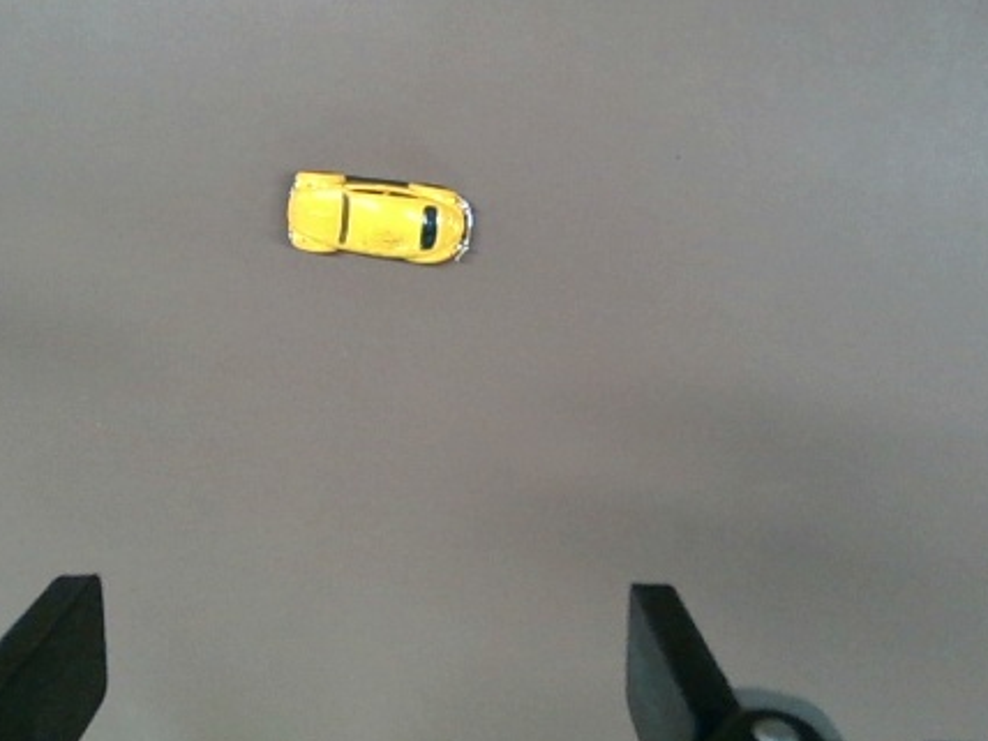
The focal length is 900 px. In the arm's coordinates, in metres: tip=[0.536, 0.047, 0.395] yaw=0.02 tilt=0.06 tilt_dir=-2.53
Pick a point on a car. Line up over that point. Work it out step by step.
Car: pixel (398, 220)
Where the gripper would land: (443, 274)
Offset right in the picture ~ -0.024 m
Offset up in the picture ~ 0.037 m
Picture right, in the arm's axes = (cos(yaw), sin(yaw)) = (cos(0.02), sin(0.02)) = (1.000, 0.020)
Picture up, in the arm's axes = (-sin(yaw), cos(yaw)) = (-0.020, 1.000)
Move = offset right * picture right + offset up * picture up = -0.024 * (1.000, 0.020) + 0.037 * (-0.020, 1.000) = (-0.025, 0.037) m
New position = tip + move = (0.536, 0.047) + (-0.025, 0.037) = (0.511, 0.084) m
Length of the move = sqrt((-0.025)**2 + 0.037**2) = 0.045 m
Already lined up (within 0.02 m)? 0.045 >= 0.02, so no
